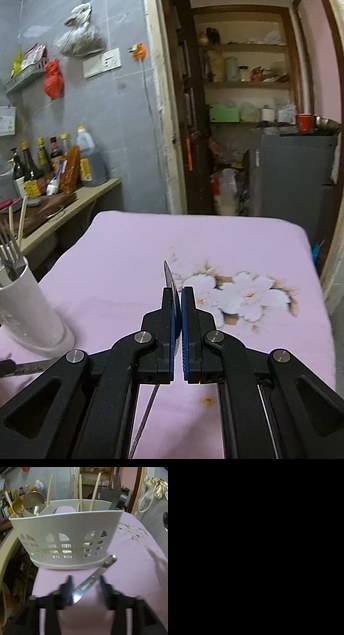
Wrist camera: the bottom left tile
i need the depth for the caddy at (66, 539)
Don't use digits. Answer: One hundred seven millimetres
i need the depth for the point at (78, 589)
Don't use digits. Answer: One hundred thirty-four millimetres
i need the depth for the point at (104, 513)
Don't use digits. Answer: Eighty-one millimetres
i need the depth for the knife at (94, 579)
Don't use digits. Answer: One hundred fifty-two millimetres
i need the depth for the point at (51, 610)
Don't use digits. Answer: Forty-seven millimetres
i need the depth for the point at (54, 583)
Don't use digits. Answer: One hundred forty-two millimetres
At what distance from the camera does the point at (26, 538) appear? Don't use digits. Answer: Ninety-seven millimetres
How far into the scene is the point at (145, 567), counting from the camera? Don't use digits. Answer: One hundred seventy-four millimetres
